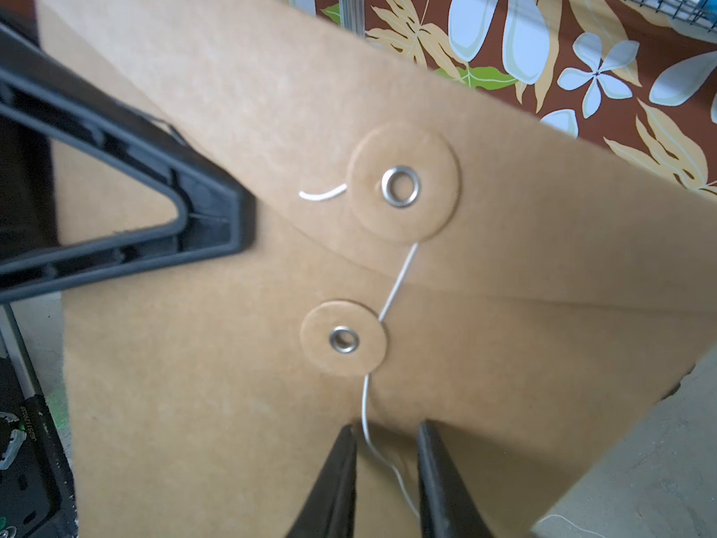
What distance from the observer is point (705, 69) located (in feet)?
0.994

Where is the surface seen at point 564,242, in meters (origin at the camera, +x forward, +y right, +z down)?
(0.059, 0.043, -0.005)

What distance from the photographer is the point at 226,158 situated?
0.073 metres

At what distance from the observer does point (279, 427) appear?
0.317 feet

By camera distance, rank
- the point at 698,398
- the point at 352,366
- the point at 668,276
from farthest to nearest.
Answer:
1. the point at 698,398
2. the point at 352,366
3. the point at 668,276

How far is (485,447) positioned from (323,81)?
9.3cm

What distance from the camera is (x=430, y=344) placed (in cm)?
7.4

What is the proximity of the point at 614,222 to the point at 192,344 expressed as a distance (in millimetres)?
112

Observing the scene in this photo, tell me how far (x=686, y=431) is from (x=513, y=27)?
0.554 metres

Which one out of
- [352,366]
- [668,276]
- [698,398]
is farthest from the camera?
[698,398]

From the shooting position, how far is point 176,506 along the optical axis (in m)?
0.124

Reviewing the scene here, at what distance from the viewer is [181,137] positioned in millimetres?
73

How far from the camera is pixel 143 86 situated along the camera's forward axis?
7.2cm

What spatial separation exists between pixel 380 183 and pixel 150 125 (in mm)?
54

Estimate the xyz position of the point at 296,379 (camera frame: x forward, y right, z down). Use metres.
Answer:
(0.089, -0.017, 0.030)

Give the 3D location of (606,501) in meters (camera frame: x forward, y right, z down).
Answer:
(0.298, 0.264, 0.232)

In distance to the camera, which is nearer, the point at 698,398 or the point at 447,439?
the point at 447,439

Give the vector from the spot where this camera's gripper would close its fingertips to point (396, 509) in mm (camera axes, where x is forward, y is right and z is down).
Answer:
(2, 3, 22)

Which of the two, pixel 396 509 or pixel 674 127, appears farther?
pixel 674 127

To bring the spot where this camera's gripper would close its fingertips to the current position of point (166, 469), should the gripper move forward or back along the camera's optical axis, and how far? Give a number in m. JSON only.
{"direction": "forward", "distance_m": 0.023}

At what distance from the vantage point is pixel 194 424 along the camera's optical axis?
0.348ft

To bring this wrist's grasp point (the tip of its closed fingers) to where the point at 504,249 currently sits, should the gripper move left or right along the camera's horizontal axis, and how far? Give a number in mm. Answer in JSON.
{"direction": "right", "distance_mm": 22}

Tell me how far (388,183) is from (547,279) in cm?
3.9

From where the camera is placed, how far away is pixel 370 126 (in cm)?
6.3

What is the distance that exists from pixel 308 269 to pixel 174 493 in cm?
10.7

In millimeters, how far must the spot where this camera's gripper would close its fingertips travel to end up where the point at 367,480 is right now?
13

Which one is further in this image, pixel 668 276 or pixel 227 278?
pixel 227 278
